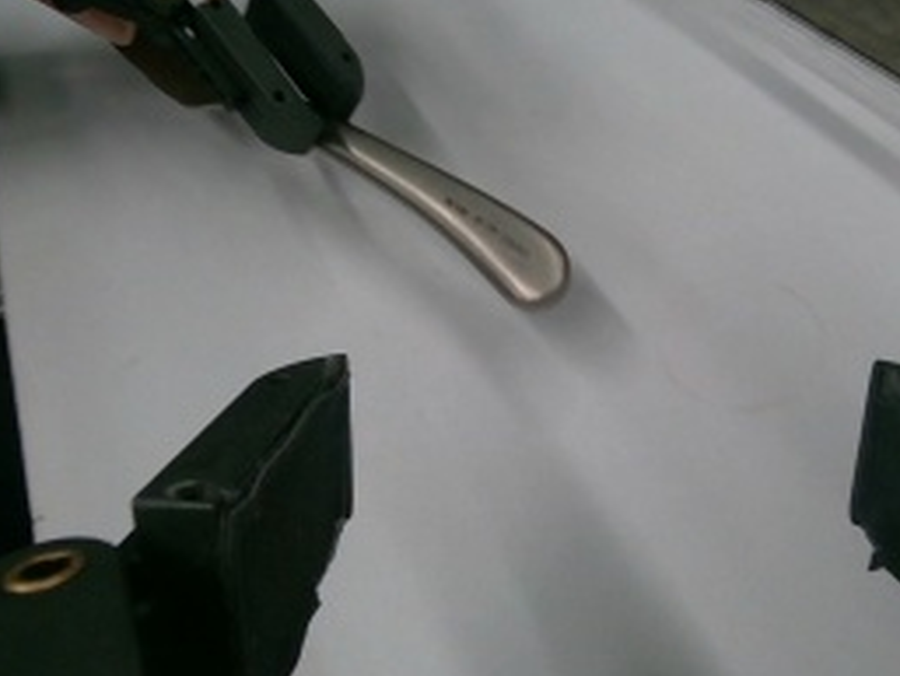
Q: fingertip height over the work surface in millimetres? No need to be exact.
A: 57
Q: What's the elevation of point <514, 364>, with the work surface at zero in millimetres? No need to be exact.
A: 0
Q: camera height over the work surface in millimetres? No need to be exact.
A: 152
